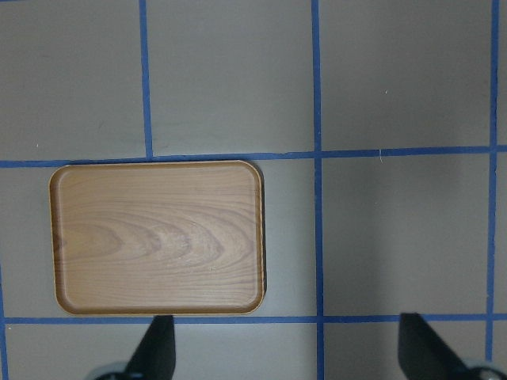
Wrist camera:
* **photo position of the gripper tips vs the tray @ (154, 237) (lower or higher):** Lower.
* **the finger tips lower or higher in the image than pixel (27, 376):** Higher.
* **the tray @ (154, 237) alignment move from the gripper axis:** Left by 0.162m, then down by 0.051m.
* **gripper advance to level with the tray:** 0.375m.
